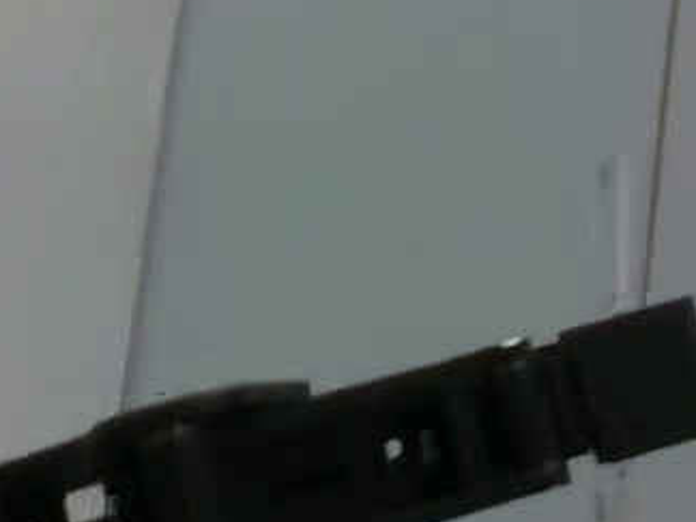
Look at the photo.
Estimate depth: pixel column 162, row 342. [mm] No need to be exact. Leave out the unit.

746

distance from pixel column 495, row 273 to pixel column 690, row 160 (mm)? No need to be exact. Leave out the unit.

102

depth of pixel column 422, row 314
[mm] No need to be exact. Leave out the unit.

589

